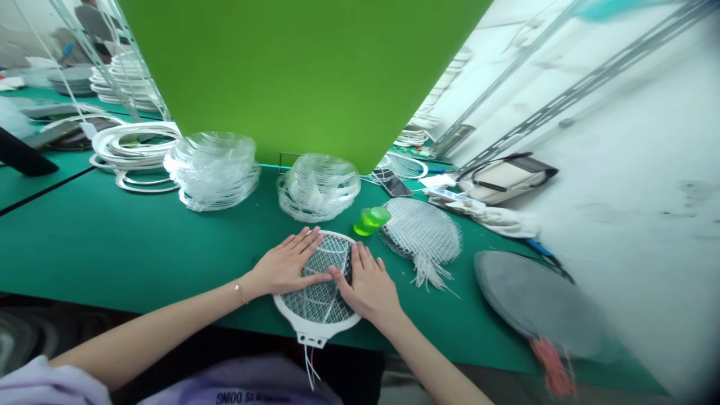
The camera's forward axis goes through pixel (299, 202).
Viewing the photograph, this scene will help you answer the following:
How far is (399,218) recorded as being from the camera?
449 millimetres

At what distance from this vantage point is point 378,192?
56.7 cm

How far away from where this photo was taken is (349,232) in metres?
0.44

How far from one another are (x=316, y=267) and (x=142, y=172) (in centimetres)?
58.4

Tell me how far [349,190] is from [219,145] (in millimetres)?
370

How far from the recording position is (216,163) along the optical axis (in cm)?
38.6

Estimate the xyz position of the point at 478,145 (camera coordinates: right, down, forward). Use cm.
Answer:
(74.6, -31.4, 73.3)

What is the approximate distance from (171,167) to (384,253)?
20.35 inches

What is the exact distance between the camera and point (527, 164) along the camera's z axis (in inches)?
19.61

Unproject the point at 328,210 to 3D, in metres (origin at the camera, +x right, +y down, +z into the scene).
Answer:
(0.067, 0.024, 0.413)

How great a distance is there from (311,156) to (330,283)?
40.4cm

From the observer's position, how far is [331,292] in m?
0.32

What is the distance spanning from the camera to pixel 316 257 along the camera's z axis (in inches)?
14.16

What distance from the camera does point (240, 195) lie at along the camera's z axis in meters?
0.45

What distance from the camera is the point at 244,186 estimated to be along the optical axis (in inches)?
17.84

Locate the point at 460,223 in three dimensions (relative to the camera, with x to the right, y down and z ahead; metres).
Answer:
(0.467, 0.079, 0.509)
